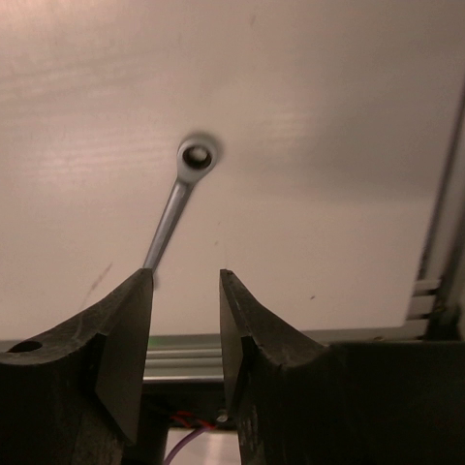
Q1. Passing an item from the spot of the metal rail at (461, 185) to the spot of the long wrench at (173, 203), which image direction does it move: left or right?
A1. left

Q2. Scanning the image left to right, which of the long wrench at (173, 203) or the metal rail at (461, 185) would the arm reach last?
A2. the metal rail

